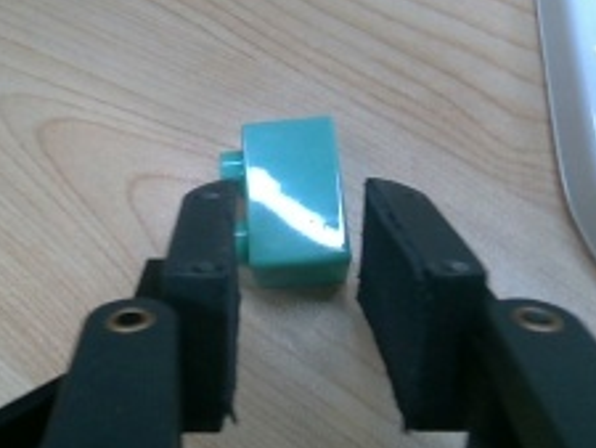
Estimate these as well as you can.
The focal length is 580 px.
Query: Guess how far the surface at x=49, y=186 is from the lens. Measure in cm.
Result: 13.1 cm.
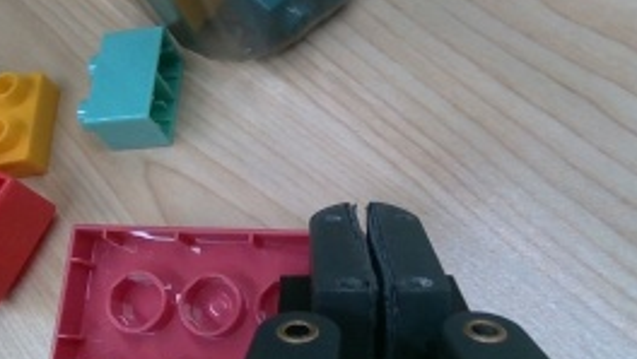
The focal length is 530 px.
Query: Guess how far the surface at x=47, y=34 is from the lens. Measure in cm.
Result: 18.3 cm.
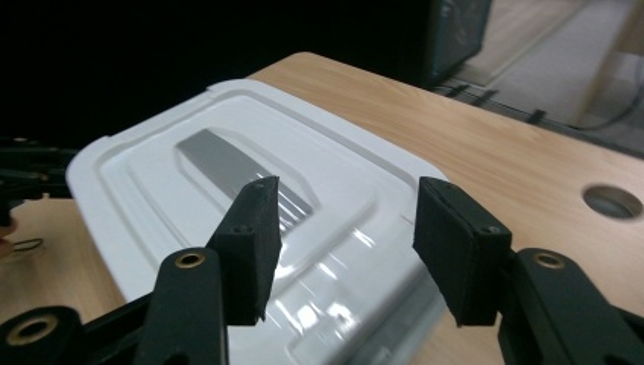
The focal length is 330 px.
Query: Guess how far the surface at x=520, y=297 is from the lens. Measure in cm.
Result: 6.1 cm.
